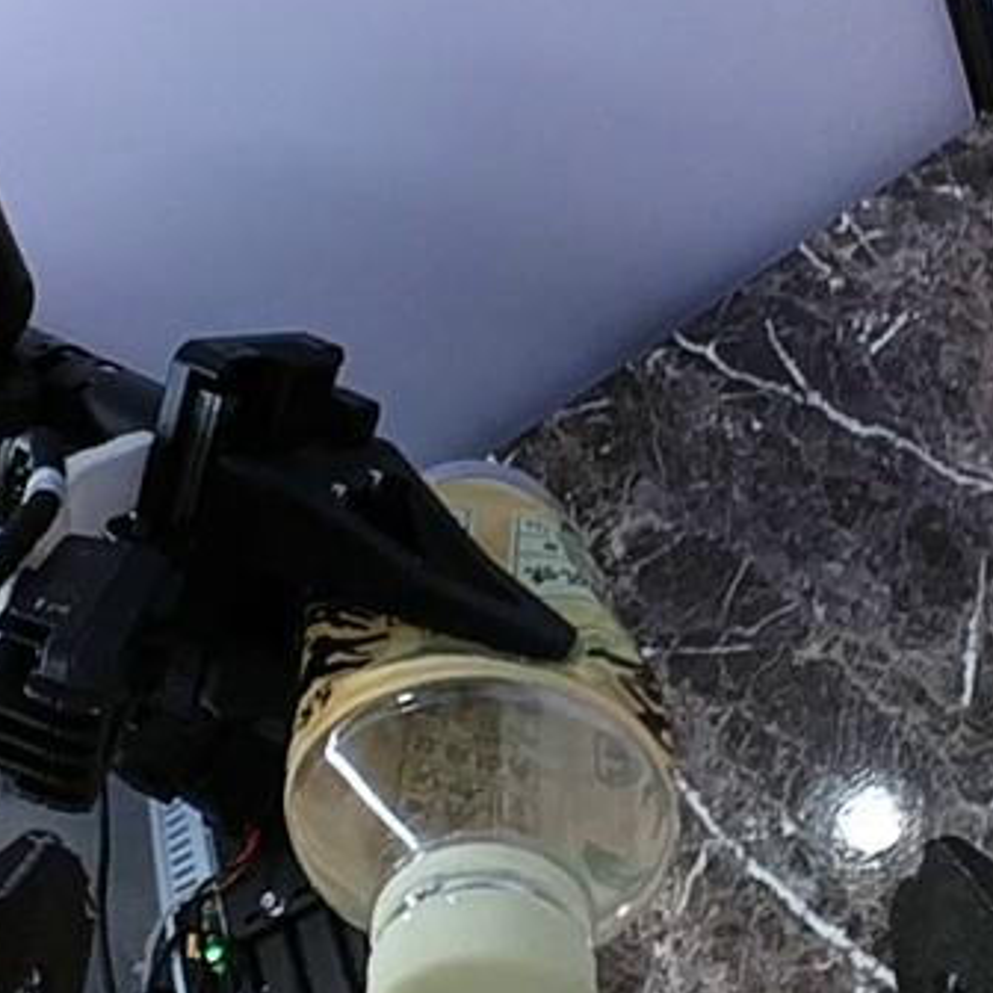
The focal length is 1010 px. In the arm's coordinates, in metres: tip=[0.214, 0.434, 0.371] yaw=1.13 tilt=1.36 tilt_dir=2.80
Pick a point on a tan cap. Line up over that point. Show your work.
Tan cap: at (483, 979)
Going straight down, the gripper lands at: (578, 968)
Offset right in the picture ≈ -0.011 m
Offset up in the picture ≈ -0.001 m
Picture right, in the arm's axes = (cos(yaw), sin(yaw)) = (cos(1.13), sin(1.13)) = (0.427, 0.904)
Picture up, in the arm's axes = (-sin(yaw), cos(yaw)) = (-0.904, 0.427)
Move = offset right × picture right + offset up × picture up = -0.011 × (0.427, 0.904) + (-0.001) × (-0.904, 0.427) = (-0.004, -0.010) m
New position = tip + move = (0.214, 0.434) + (-0.004, -0.010) = (0.210, 0.424) m
Distance to move = √((-0.004)² + (-0.010)²) = 0.011 m
Lined up before moving (within 0.02 m)? 0.011 < 0.02, so yes
